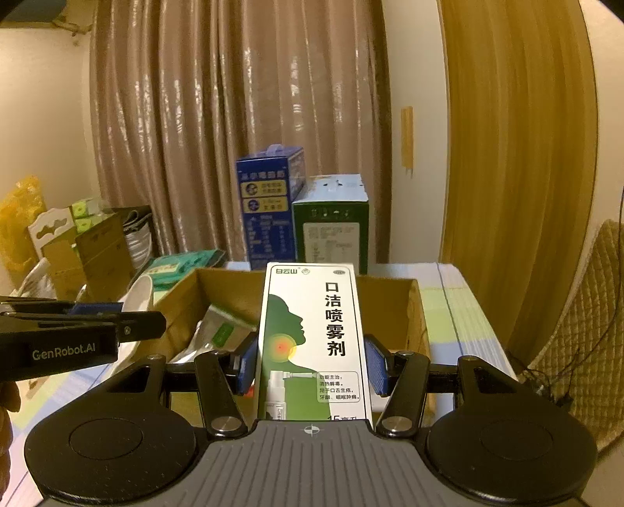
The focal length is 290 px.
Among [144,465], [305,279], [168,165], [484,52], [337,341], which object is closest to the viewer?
[144,465]

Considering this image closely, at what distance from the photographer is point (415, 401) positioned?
0.215ft

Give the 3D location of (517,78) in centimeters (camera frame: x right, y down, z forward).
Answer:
(47.1, -43.6, 43.0)

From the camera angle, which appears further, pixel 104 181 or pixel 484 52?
pixel 104 181

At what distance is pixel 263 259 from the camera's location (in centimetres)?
52.6

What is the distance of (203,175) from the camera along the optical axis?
4.686 ft

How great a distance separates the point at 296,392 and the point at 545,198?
0.774 m

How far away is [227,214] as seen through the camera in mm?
1489

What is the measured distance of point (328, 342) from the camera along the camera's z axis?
0.419 feet

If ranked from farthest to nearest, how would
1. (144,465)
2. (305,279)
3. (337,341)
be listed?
1. (305,279)
2. (337,341)
3. (144,465)

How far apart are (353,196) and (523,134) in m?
0.462

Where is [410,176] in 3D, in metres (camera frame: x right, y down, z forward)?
(0.340, -0.321, 0.928)

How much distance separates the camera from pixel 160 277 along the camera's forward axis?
0.607 m

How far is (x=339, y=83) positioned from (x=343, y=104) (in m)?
0.111

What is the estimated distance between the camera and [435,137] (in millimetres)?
617

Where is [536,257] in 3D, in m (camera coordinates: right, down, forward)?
(0.610, -0.031, 0.617)

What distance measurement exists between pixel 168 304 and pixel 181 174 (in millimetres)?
1333

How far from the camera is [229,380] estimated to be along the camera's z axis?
95 millimetres

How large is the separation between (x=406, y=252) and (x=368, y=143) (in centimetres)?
57.6

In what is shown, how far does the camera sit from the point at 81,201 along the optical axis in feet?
3.574

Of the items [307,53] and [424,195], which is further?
[307,53]

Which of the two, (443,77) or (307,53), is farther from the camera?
(307,53)

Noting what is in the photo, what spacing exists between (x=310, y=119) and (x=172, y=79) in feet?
2.666
